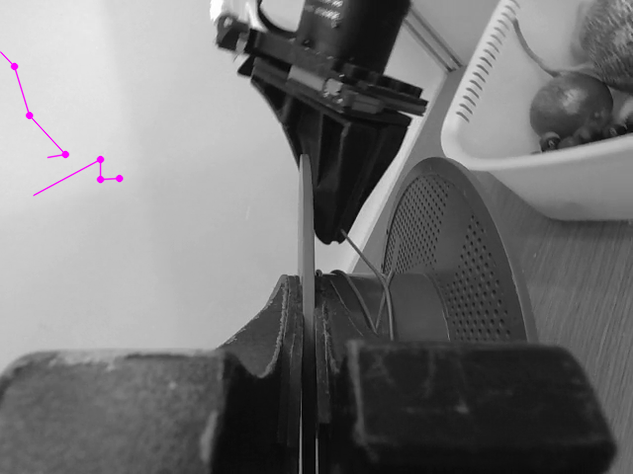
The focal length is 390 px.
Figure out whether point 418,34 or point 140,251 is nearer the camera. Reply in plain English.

The closer one is point 140,251.

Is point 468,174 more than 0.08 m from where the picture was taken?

yes

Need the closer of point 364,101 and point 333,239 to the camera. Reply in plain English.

Point 364,101.

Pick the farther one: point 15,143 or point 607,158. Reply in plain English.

I'd go with point 15,143.

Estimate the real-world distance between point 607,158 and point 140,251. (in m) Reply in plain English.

Looks like 0.57 m.

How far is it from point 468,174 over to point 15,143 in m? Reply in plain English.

Around 0.59 m.

